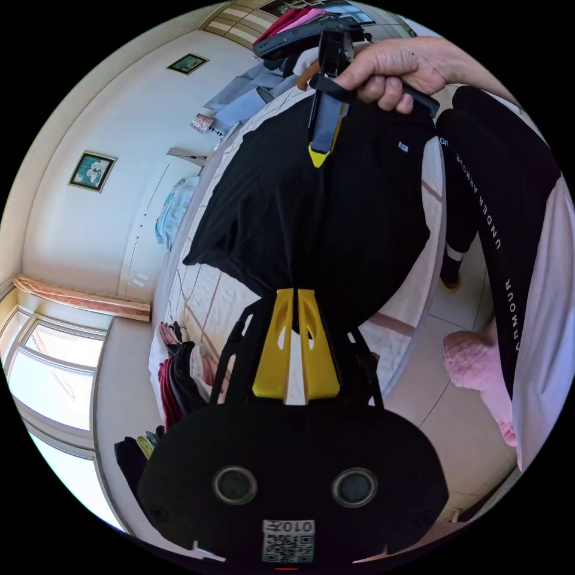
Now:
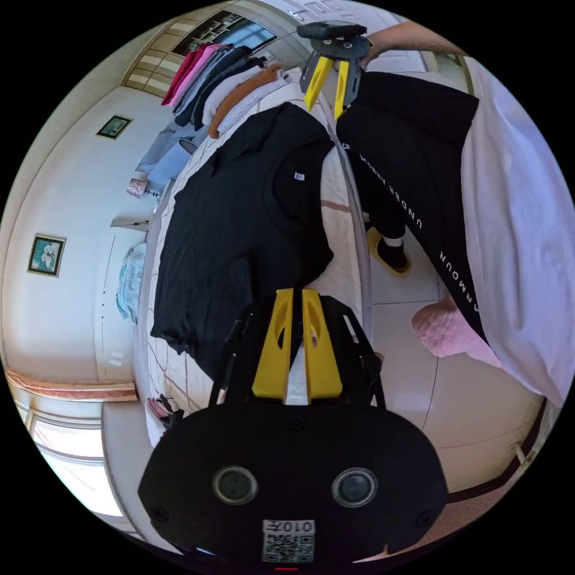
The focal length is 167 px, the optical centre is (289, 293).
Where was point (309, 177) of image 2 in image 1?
[413, 152]
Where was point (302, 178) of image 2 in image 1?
[405, 149]
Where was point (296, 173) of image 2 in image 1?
[400, 143]
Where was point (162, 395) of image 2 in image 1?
[175, 323]
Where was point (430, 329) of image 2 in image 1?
[460, 354]
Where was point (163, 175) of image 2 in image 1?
[232, 117]
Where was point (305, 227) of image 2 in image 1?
[400, 197]
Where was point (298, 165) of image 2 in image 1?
[403, 137]
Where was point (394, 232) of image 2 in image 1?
[459, 245]
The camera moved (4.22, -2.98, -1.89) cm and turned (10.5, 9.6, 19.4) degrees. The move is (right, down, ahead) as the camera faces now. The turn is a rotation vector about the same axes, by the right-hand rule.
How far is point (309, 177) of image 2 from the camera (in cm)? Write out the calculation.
Match in image 1: (413, 152)
Lens distortion: too large to triangulate
Estimated depth ≈ 21.8 cm
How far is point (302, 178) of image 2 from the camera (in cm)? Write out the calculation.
Match in image 1: (405, 149)
Lens distortion: too large to triangulate
Estimated depth ≈ 21.8 cm
